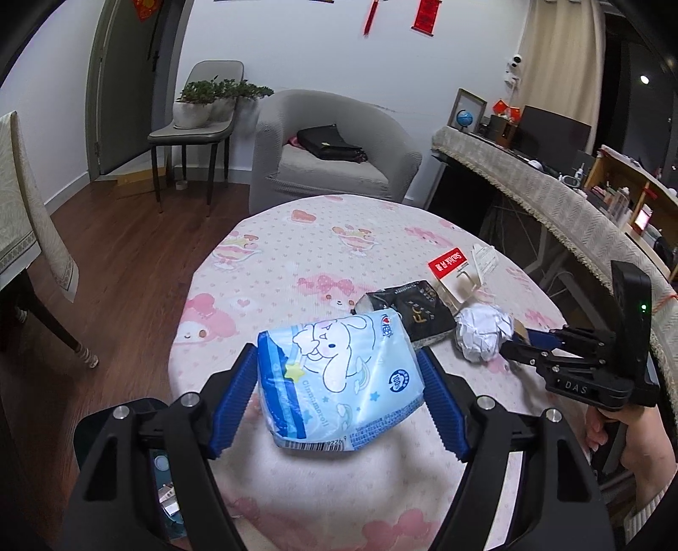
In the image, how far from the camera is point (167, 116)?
3.729 feet

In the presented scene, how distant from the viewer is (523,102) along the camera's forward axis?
1093 mm

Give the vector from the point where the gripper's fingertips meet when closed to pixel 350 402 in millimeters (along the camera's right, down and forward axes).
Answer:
(6, 14, -34)

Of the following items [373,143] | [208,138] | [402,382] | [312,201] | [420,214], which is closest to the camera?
[402,382]

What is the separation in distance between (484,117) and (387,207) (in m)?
1.636

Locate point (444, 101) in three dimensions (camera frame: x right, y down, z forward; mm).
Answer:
(689, -1146, 1270)

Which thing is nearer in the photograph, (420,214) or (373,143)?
(420,214)

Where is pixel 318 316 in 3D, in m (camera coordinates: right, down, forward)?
(-0.014, 0.027, 0.199)

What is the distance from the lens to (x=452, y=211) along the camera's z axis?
1498 mm

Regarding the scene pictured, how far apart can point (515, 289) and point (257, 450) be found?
1.204 ft

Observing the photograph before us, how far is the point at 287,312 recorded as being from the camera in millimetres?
194

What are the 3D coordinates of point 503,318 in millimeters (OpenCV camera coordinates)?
(139, 31, 184)

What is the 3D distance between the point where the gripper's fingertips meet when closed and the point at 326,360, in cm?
2.4

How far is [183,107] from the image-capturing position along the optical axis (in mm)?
871

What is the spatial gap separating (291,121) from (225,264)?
120.9 cm

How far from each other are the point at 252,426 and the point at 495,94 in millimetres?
2064

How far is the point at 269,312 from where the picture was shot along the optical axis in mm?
190

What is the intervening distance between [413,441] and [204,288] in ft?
0.614

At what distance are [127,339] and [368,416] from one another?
2.772 ft

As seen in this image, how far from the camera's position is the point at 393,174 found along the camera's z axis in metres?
1.040

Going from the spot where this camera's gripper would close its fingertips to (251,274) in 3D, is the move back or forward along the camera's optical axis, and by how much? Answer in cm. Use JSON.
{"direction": "forward", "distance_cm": 8.4}

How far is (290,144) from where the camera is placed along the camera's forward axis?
46.59 inches

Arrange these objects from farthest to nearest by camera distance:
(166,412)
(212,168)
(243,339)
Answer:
(212,168)
(243,339)
(166,412)

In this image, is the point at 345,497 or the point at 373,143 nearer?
the point at 345,497

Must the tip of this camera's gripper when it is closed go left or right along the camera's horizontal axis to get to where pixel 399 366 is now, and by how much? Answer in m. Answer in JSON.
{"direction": "right", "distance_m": 0.028}

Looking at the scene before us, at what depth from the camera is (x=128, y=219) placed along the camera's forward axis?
1.022 m

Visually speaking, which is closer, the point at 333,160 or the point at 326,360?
the point at 326,360
